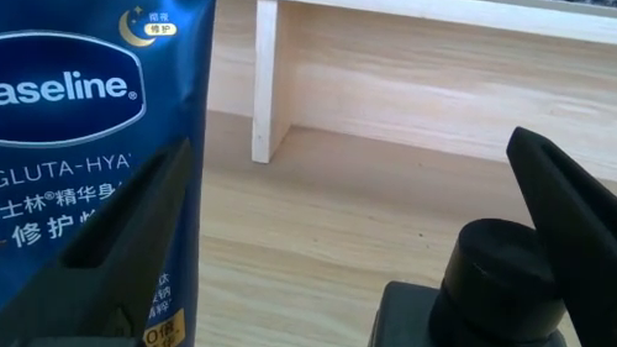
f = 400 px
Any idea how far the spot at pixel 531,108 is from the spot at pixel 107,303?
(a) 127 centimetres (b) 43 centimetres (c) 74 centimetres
(b) 43 centimetres
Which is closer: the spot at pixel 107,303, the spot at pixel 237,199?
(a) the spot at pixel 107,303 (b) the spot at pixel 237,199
(a) the spot at pixel 107,303
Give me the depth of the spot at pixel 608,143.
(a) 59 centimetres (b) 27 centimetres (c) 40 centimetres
(c) 40 centimetres
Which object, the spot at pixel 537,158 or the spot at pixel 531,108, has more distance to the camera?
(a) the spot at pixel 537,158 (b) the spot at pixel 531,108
(b) the spot at pixel 531,108
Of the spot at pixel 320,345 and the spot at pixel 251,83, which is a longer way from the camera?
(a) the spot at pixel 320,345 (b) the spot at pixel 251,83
(b) the spot at pixel 251,83
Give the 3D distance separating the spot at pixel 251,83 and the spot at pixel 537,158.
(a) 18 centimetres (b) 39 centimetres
(b) 39 centimetres
